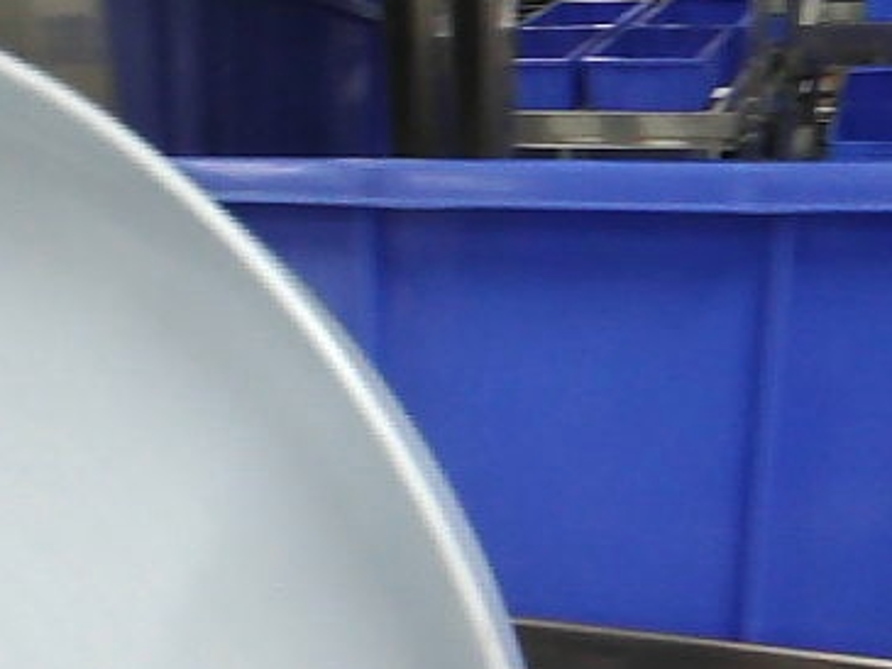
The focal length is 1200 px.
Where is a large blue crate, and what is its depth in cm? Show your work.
Location: (763, 404)
Opposite edges: (686, 164), (686, 631)
Span in pixels = 631 - 164 = 467 px
True span ~ 14.7 cm
Distance from the camera = focal length * true span / span in pixels = 1200 * 14.7 / 467 = 37.8 cm
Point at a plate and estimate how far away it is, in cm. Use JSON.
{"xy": [128, 582], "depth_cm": 14.0}
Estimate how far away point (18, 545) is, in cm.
14.2
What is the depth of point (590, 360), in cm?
36.9
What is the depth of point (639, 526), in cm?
38.3
